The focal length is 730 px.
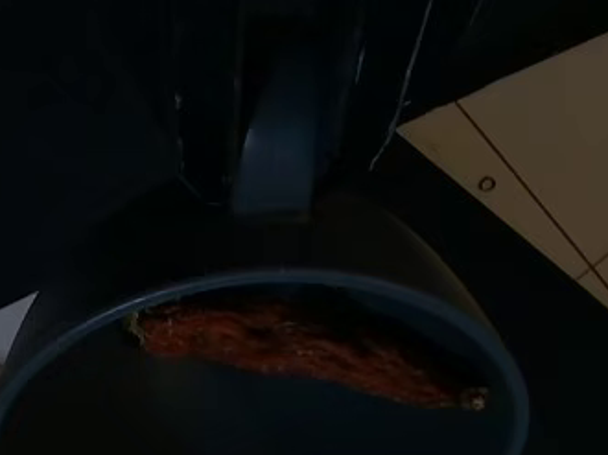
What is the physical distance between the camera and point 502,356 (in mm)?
113

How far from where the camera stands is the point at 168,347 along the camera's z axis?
139 millimetres

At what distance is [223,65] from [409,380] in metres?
0.075

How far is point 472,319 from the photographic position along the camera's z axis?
0.334 ft

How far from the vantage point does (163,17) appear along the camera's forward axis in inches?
2.70

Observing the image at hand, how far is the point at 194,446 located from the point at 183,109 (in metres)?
0.120

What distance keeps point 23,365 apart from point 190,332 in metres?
0.039

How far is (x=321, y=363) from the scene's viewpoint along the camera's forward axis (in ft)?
0.425

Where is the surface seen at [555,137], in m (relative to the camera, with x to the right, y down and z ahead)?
(0.283, -0.101, 0.886)

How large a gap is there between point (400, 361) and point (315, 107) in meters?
0.057

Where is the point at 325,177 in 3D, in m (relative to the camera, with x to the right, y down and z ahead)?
(0.002, -0.006, 0.097)

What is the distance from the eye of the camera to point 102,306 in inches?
3.62

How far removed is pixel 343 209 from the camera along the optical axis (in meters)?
0.107

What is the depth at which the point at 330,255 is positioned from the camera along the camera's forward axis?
9.3cm

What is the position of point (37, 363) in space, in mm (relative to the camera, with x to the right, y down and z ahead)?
(-37, 19, 98)

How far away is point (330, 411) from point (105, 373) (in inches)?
2.14

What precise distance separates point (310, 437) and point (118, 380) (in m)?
0.048

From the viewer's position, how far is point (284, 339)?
129 mm
